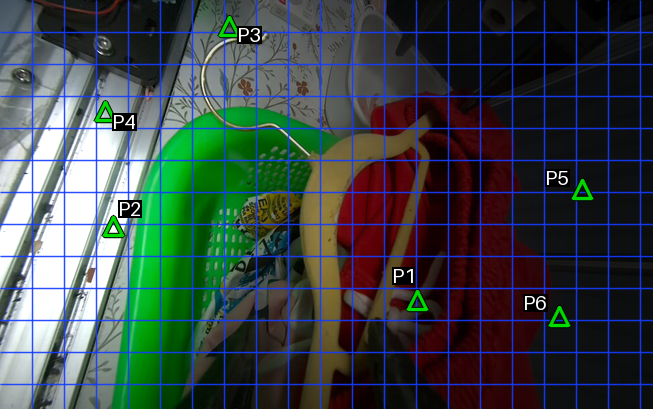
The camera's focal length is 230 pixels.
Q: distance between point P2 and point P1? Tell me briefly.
It's about 0.212 m.

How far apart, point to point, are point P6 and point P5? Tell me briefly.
The distance is about 0.257 m.

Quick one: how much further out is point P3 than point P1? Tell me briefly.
Point P3 sits 0.128 m further back.

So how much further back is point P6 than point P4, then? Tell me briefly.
Something like 0.305 m.

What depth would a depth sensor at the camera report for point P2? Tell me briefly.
Depth: 0.170 m.

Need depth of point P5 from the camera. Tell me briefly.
Around 0.498 m.

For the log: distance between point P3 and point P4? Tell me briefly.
approx 0.146 m

